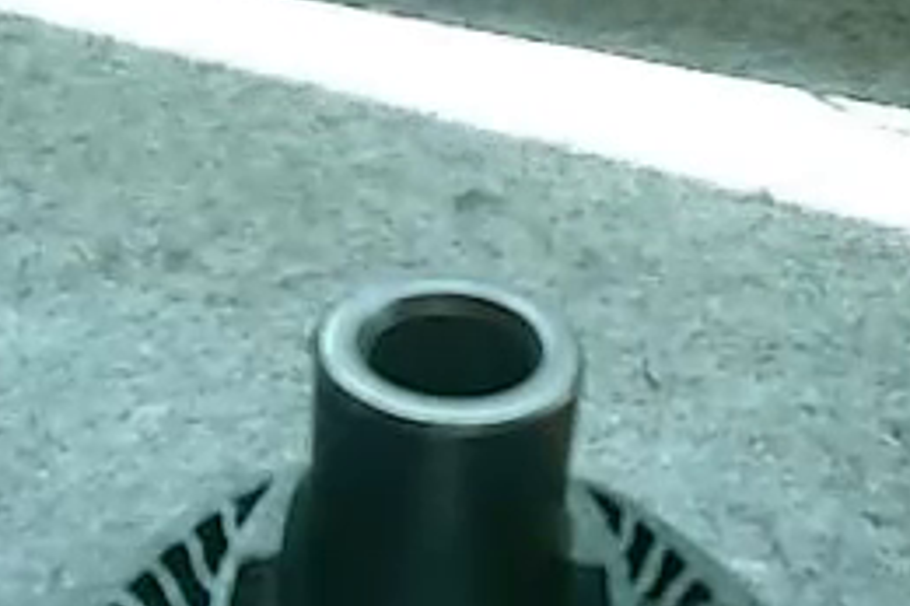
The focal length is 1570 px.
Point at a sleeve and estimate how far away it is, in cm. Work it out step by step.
Pixel: (442, 429)
Edge pixels: (309, 540), (568, 534)
Apparent span = √((568 - 309)² + (540 - 534)²) = 259 px
True span ≈ 1.9 cm
Distance = focal length × true span / apparent span = 1570 × 1.9 / 259 = 11.5 cm
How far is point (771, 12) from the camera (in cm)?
40.9
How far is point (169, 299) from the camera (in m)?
0.318
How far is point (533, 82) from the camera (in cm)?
38.2
